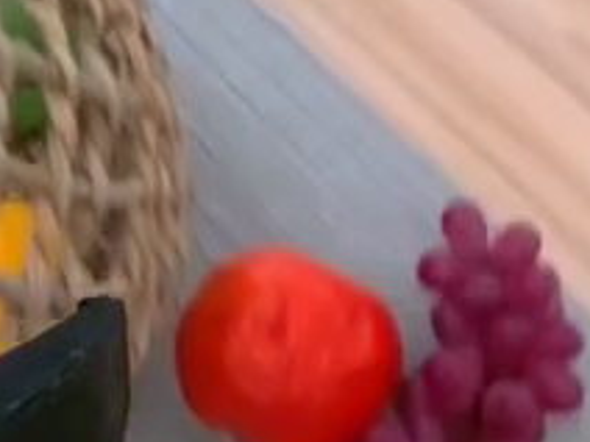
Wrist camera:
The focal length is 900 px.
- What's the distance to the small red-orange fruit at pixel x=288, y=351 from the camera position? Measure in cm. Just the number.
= 28.2
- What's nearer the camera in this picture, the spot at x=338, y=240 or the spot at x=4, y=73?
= spot at x=4, y=73
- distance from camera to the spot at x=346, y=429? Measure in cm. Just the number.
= 28.9
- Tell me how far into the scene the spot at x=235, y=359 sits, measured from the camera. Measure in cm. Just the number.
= 28.3
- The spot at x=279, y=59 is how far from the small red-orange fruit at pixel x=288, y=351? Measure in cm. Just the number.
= 18.3
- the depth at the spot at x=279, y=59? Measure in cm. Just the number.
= 42.3
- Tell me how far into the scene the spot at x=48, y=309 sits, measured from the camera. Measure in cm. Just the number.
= 21.1
